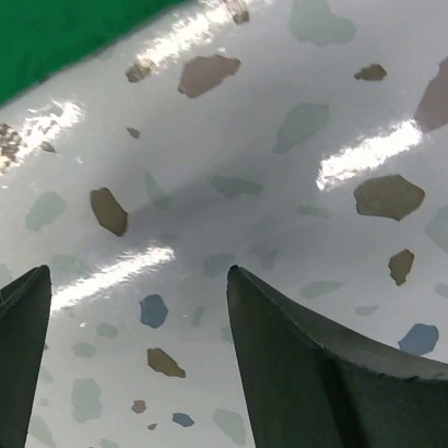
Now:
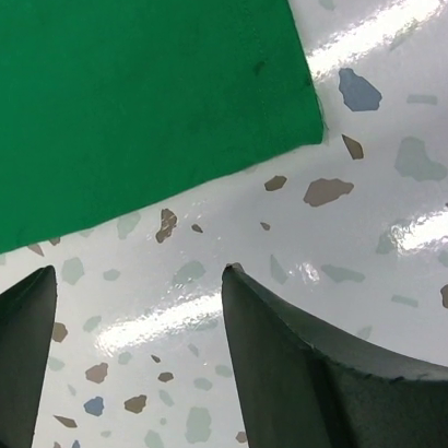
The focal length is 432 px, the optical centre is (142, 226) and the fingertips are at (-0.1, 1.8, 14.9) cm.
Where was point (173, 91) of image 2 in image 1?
out of view
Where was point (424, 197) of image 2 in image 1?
[328, 69]
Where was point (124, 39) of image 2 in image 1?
out of view
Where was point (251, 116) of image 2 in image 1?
out of view
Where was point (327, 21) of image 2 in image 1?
out of view
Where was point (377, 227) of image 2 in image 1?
[273, 118]
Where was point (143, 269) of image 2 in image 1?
out of view
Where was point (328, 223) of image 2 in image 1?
[211, 119]
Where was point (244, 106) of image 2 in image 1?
out of view
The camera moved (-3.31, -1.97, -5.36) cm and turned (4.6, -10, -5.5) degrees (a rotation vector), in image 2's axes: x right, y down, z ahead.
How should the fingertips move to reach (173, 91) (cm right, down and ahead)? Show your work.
Same point in image 1: out of view, so can't triangulate
Estimated depth ≈ 20.7 cm
Right of the camera = (x - centre x) · depth / focal length = (173 - 142) · 20.7 / 432 = 1.5 cm
Down from the camera = (y - centre y) · depth / focal length = (91 - 226) · 20.7 / 432 = -6.5 cm
From the fingertips = (right, down, depth) - fingertips = (1.5, -6.5, 20.7) - (-0.1, 1.8, 14.9) = (1.6, -8.3, 5.8) cm
Would closing now pinch that exact spot? no
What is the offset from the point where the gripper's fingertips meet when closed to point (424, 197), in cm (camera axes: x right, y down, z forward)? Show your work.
Same point in image 1: (328, 69)
Lens distortion: small
Without the rotation = (328, 69) rotated by (-4.6, 10, 5.5) degrees = (434, 117)
Disparity in y = 117 - 197 = -80 px
Pixels from centre = 117 - 226 = -109 px
Depth = (focal length · move down - pixels from centre · move ahead) / disparity = (432 · (-1.97) - (-109) · (-5.36)) / (-80) = (-851.04 - 584.24) / (-80) = -1435.28 / (-80) = 17.9 cm
Right of the camera ≈ 11.9 cm
Down from the camera ≈ -1.2 cm
From the fingertips = (right, down, depth) - fingertips = (11.9, -1.2, 17.9) - (-0.1, 1.8, 14.9) = (12.0, -3.0, 3.0) cm
Would closing now pinch that exact spot? no
